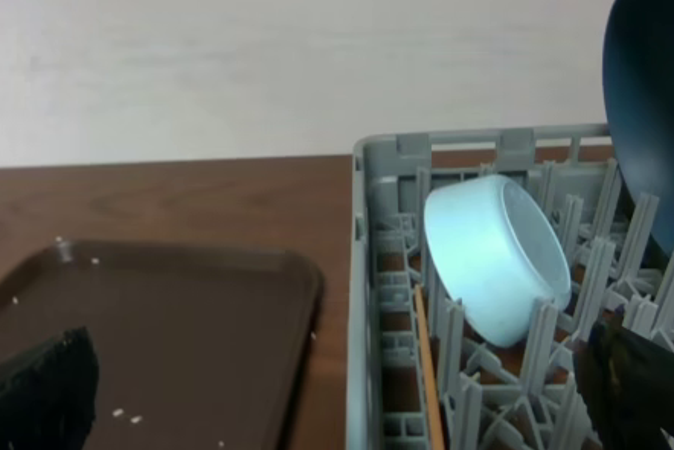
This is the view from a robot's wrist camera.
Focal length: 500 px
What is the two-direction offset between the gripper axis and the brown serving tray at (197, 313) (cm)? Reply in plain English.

Go 11.3 cm to the left and 19.9 cm down.

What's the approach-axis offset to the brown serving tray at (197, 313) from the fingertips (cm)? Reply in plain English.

Around 26.2 cm to go.

